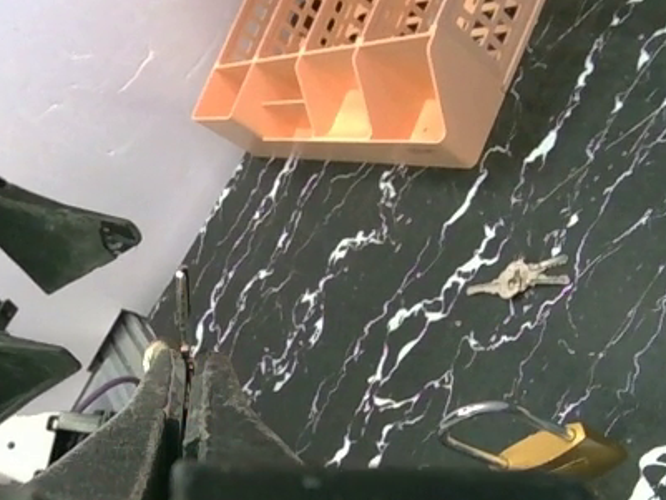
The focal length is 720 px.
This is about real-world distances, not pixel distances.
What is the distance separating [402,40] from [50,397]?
0.626 metres

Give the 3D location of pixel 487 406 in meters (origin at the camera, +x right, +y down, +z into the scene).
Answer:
(0.096, 0.100, 0.473)

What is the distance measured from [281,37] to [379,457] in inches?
17.30

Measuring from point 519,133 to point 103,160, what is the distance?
1.552 feet

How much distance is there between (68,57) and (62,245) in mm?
464

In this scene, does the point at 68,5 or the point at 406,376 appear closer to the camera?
the point at 406,376

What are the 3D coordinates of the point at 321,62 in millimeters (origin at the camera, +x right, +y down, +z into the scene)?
(-13, -165, 645)

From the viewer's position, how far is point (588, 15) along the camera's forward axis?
1.834 ft

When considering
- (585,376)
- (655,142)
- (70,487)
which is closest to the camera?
(70,487)

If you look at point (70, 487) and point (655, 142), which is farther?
point (655, 142)

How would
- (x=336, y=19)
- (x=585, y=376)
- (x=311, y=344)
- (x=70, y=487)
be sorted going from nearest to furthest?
(x=70, y=487), (x=585, y=376), (x=311, y=344), (x=336, y=19)

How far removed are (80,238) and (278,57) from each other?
373mm

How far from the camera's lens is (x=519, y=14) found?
584 millimetres

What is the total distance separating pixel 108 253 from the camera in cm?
36.1

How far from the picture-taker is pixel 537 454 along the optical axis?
39.4 centimetres

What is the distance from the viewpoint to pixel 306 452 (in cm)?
57.7

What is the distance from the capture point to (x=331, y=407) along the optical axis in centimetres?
57.7

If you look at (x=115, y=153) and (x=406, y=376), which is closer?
(x=406, y=376)

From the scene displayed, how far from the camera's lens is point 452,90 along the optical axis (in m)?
0.548

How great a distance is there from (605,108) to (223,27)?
47.1cm

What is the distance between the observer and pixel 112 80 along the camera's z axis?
78.4 cm

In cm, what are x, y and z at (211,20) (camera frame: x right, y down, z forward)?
(-14.0, -26.1, 82.1)

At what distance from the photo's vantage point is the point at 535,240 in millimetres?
508
